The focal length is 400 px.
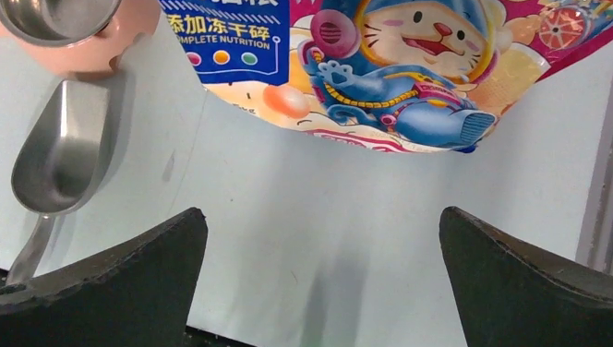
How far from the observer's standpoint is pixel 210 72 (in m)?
0.292

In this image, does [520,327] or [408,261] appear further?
[408,261]

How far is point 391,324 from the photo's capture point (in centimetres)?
41.2

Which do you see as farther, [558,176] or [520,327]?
[558,176]

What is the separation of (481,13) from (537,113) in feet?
0.930

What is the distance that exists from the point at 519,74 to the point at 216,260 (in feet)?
1.096

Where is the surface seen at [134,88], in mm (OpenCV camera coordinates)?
(-191, -95, 446)

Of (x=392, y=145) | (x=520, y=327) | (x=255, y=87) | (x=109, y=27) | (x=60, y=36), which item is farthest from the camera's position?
(x=60, y=36)

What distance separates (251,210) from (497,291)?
0.347 meters

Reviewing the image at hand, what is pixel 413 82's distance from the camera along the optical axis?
10.35 inches

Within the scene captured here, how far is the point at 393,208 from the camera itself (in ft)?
1.386

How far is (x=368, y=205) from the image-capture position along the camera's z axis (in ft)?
1.391

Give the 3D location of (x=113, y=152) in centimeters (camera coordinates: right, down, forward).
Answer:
(-20.9, -2.3, 43.8)

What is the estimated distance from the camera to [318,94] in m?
0.295

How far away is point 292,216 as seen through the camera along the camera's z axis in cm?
42.6

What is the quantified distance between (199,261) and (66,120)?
14.42 inches

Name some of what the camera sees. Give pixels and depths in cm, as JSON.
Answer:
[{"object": "metal scoop", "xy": [62, 151], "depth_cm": 43.4}]

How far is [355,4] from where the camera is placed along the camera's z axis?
220 millimetres
